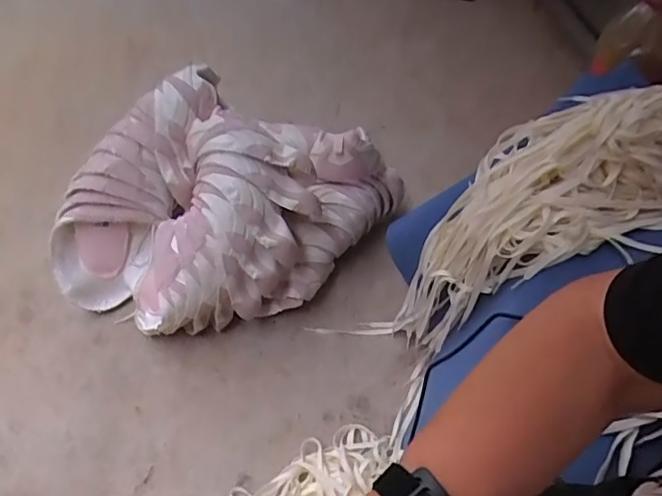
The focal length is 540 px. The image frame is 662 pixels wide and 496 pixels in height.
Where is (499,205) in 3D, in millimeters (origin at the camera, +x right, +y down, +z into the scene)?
(206, -51, 660)

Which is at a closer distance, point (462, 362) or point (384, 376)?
point (462, 362)

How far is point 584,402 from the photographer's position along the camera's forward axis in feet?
0.986

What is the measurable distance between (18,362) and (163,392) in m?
0.256

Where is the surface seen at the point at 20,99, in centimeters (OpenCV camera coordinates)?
(-85.5, -40.9, 148.6)

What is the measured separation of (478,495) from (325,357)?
601mm

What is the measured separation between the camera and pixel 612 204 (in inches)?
24.17

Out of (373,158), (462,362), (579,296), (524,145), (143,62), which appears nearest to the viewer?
(579,296)

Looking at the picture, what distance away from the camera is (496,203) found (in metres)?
0.664

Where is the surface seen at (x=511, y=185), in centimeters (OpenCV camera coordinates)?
(22.1, -7.7, 66.0)

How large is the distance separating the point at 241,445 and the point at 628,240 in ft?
1.931

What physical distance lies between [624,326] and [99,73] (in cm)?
163.1

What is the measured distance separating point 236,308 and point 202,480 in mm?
250

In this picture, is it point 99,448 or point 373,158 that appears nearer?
point 99,448

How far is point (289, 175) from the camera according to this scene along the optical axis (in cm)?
89.3

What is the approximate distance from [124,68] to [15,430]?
113.8cm

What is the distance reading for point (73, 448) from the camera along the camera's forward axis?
0.790 m

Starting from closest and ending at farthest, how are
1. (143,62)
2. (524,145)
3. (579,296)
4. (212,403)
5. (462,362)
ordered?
(579,296) < (462,362) < (524,145) < (212,403) < (143,62)

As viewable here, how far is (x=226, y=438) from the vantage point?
2.651ft

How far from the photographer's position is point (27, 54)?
150.8 cm

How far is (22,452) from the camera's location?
78.8 cm

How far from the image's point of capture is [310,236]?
36.32 inches

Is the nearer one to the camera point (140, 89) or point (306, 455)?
point (306, 455)
